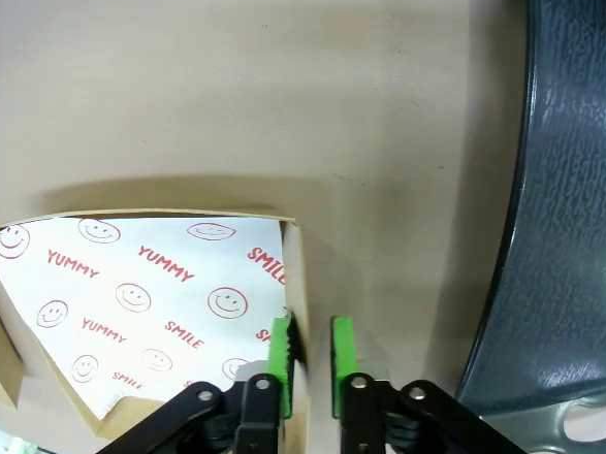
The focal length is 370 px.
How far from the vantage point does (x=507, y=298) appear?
14.7 cm

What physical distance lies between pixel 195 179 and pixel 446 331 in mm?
130

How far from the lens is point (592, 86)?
10.6 cm

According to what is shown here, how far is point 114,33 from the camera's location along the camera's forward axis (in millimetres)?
115

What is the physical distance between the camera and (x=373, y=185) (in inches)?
5.35

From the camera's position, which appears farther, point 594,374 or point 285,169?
point 594,374

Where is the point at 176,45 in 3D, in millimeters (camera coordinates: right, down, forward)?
(-45, -65, 118)

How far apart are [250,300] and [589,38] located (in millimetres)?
179

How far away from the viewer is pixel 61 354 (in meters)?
0.15

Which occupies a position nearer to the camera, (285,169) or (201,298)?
(285,169)

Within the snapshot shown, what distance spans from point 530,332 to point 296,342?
0.374 ft

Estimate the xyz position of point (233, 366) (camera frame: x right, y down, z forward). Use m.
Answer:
(-0.035, 0.071, 0.179)

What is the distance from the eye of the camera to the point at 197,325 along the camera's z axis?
0.17m

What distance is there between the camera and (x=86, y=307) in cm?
15.7

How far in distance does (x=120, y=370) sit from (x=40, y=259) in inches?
3.59

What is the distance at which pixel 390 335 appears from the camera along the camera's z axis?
0.543ft

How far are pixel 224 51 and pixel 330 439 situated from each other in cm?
21.3

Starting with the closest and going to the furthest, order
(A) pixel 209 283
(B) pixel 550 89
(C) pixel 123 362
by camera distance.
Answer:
(B) pixel 550 89 → (A) pixel 209 283 → (C) pixel 123 362

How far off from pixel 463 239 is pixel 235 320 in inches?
4.16

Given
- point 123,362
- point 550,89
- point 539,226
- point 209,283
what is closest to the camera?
point 550,89

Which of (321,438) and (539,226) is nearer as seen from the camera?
(539,226)

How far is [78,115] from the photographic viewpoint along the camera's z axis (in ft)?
0.42

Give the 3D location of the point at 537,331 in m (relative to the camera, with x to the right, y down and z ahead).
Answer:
(0.115, 0.051, 0.154)
